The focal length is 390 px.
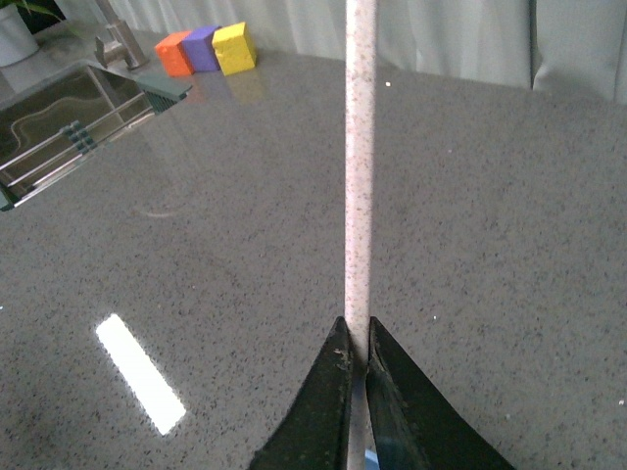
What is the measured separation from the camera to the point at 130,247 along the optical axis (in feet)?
1.472

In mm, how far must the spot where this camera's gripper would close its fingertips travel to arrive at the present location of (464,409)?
185

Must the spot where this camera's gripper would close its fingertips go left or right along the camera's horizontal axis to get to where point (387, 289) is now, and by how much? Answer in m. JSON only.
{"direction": "right", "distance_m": 0.052}

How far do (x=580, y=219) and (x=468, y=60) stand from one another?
11.20 inches

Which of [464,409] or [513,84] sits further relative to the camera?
[513,84]

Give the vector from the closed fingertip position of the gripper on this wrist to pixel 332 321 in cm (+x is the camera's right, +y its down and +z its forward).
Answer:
(0.7, 4.2, 20.8)

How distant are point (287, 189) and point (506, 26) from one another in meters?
0.304

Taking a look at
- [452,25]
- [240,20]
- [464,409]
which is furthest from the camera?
[240,20]

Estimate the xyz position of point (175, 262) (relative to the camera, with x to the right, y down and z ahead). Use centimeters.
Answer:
(-14.5, 2.4, 40.8)

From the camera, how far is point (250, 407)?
27.7 centimetres

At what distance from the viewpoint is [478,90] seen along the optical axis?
0.481 meters

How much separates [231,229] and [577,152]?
0.351 m

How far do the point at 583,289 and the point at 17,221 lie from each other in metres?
0.692

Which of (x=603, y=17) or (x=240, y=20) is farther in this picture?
(x=240, y=20)

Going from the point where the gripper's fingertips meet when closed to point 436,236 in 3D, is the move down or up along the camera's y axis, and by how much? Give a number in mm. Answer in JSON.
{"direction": "up", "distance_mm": 25}

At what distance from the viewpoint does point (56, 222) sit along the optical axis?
53.2 centimetres

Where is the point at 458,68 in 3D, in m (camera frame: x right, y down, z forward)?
(0.194, -0.230, 0.518)

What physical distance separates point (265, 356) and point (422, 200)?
208 mm

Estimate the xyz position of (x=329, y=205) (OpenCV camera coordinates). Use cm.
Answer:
(1.6, -3.6, 40.7)

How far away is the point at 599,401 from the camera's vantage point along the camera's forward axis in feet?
0.740

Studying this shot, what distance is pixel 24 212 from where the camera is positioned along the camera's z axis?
576 mm

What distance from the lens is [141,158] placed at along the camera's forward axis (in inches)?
23.62

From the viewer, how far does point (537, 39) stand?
0.409 m

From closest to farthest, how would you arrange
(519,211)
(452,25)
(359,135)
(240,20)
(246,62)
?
(359,135) < (519,211) < (452,25) < (246,62) < (240,20)

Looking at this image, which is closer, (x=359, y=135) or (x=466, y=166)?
(x=359, y=135)

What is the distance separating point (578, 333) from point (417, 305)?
106 millimetres

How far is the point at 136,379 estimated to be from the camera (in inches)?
12.55
